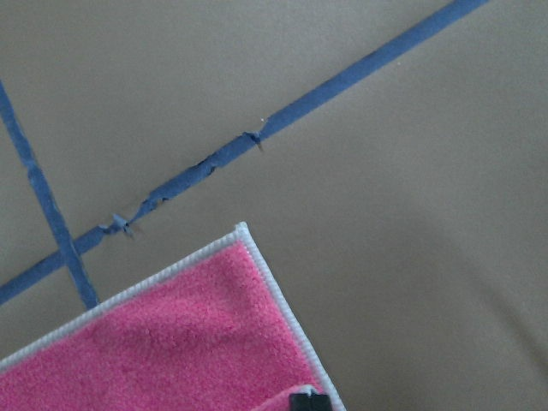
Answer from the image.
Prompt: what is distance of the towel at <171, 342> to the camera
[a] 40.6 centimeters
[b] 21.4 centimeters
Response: [b] 21.4 centimeters

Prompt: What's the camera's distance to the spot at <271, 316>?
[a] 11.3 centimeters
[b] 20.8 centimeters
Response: [b] 20.8 centimeters

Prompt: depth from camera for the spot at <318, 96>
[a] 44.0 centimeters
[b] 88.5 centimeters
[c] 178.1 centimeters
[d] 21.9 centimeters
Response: [d] 21.9 centimeters

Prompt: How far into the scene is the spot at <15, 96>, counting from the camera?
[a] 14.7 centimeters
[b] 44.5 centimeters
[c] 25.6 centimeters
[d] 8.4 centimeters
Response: [c] 25.6 centimeters

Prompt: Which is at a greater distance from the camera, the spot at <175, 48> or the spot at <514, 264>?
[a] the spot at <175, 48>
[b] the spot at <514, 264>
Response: [a] the spot at <175, 48>

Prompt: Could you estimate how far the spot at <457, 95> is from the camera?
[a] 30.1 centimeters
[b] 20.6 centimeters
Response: [b] 20.6 centimeters

